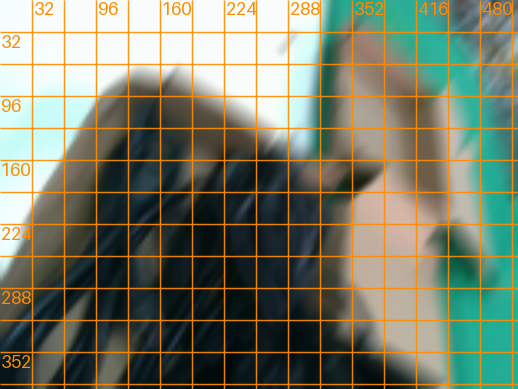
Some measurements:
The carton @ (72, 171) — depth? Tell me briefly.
About 184 mm from the camera.
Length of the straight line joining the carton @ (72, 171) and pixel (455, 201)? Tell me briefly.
That's roughly 484 mm.
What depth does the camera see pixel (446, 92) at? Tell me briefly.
Close to 538 mm.
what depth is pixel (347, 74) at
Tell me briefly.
It's about 466 mm away.
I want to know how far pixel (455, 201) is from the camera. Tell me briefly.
461 mm from the camera.
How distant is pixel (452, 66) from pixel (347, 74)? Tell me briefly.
Around 494 mm.
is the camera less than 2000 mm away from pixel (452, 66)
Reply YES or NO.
YES
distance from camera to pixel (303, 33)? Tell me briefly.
Pixel (303, 33) sits about 447 mm away.
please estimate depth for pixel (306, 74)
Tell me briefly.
Roughly 418 mm from the viewpoint.
